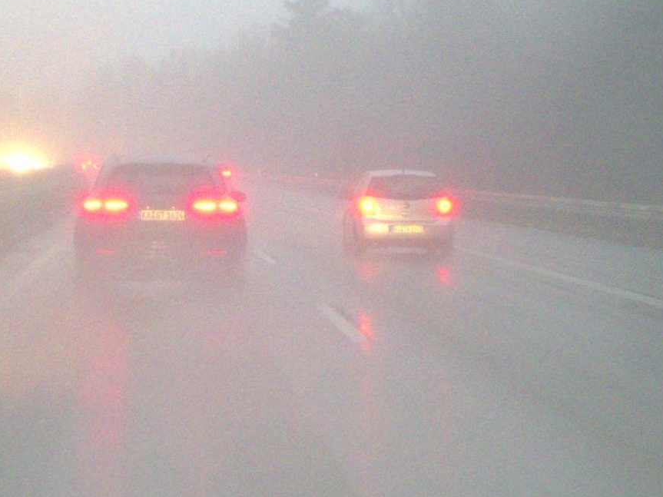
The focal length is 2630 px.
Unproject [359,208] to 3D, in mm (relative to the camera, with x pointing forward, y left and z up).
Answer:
(41583, -437, 631)

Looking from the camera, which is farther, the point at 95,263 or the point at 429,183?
the point at 429,183

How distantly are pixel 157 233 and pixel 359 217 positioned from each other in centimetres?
1453

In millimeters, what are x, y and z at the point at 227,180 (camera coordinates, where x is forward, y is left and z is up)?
(27108, 1077, 701)

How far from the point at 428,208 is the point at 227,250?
1476 cm

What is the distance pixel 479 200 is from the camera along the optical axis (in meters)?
41.7

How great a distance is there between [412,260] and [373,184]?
4.37 ft

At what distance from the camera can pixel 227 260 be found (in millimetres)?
26978

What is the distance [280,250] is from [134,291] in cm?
157

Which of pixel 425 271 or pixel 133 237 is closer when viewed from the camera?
pixel 133 237

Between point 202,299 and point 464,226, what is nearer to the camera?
point 202,299

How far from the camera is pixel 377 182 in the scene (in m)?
41.4

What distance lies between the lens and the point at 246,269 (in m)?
27.0

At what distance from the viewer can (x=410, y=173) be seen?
1637 inches

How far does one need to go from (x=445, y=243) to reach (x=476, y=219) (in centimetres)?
64

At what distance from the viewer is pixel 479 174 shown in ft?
137

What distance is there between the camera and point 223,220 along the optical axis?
2696 cm

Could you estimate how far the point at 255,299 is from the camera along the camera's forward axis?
88.6ft

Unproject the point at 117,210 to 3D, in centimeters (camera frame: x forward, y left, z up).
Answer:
(2706, 221, 38)

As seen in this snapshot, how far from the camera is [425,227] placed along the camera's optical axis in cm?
4144

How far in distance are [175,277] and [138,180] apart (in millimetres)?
1065
